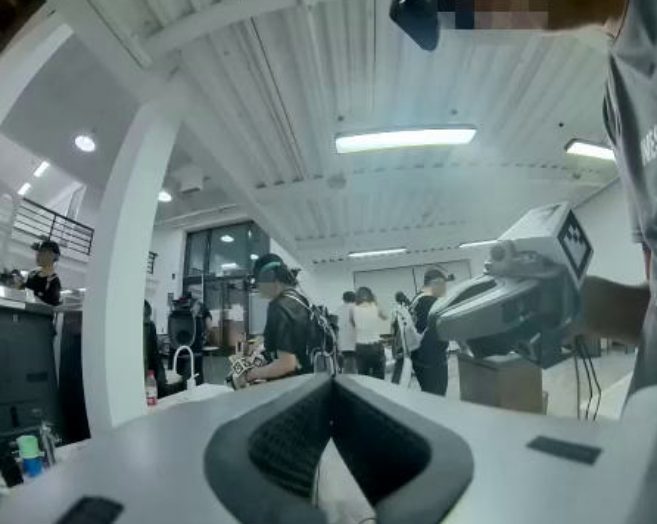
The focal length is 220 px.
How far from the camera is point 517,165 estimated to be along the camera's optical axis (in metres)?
2.353

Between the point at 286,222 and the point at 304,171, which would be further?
the point at 286,222

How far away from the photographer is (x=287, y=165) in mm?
2289

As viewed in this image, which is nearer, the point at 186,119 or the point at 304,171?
the point at 186,119

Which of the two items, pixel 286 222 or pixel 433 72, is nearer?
pixel 433 72

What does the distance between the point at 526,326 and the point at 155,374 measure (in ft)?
6.919

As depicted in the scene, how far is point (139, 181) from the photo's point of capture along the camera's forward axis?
899 millimetres

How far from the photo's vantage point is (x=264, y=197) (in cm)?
260.3

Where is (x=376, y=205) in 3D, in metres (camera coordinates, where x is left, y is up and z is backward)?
(-0.721, 0.860, -3.271)

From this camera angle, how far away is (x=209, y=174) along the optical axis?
1906mm

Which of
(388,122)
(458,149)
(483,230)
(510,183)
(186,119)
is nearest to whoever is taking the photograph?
(186,119)

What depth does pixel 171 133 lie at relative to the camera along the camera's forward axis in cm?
111.8

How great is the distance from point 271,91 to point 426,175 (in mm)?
1944

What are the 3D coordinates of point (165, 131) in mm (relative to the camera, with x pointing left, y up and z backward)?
(981, 796, -1062)

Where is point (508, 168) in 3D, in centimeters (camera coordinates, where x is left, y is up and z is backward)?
(-244.4, 128.6, -241.7)

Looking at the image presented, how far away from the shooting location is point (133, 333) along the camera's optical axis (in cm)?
79.6

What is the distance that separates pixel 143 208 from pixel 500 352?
4.570 ft

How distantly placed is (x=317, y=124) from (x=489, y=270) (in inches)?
78.81

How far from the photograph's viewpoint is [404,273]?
4188 mm

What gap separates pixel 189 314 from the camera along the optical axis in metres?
2.222

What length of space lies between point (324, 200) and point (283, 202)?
0.576m

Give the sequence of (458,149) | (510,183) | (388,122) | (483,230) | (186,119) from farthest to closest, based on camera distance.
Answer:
1. (483,230)
2. (510,183)
3. (458,149)
4. (388,122)
5. (186,119)

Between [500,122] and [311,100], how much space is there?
188.4 centimetres
